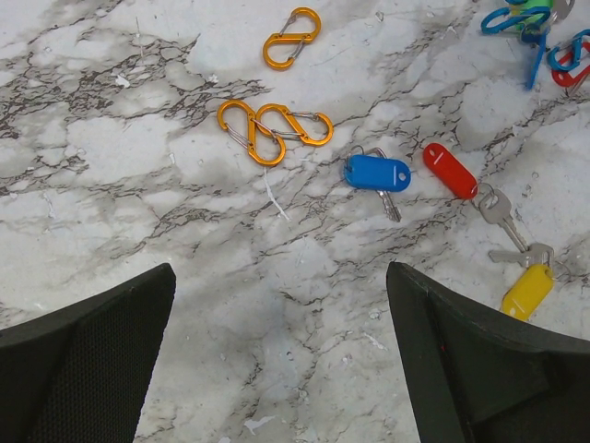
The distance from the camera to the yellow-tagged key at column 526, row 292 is 253 millimetres.
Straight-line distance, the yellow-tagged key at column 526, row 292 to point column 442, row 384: 200 millimetres.
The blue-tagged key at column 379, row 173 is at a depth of 241 millimetres.
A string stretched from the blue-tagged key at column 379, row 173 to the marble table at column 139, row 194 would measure 152 millimetres.
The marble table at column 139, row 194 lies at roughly 217 millimetres from the camera.
